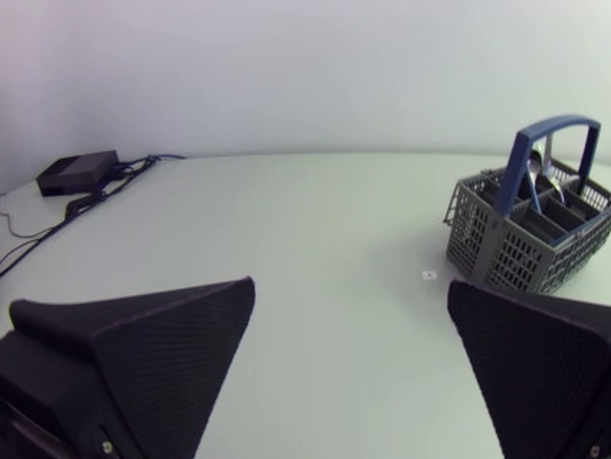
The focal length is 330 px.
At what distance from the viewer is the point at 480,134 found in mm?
652

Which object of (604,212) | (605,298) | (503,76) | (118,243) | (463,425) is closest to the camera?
(463,425)

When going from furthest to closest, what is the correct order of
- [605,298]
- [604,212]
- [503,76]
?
[503,76] > [605,298] > [604,212]

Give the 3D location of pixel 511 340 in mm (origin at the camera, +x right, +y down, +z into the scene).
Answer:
(53, 30, 70)

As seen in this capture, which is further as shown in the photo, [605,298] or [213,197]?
[213,197]

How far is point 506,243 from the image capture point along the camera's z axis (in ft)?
0.975

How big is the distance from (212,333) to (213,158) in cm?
69.4

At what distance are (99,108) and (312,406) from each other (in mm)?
828

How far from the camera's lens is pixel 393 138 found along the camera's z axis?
68.4cm

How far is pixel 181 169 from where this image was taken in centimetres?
70.2

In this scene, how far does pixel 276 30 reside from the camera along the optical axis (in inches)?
22.26

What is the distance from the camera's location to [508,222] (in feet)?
0.946

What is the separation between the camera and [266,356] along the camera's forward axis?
0.327 m

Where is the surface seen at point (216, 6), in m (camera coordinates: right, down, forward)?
(-0.200, -0.446, 0.537)

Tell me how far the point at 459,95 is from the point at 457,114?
4.4cm

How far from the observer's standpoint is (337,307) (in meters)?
0.373

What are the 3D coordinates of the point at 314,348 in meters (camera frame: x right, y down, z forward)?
(0.006, 0.127, 0.331)

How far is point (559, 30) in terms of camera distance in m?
0.464

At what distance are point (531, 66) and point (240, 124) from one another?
680 millimetres

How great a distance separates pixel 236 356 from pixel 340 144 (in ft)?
1.706

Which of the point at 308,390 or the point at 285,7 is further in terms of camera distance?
the point at 285,7

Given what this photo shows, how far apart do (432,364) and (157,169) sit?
2.287 feet

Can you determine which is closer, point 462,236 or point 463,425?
point 463,425
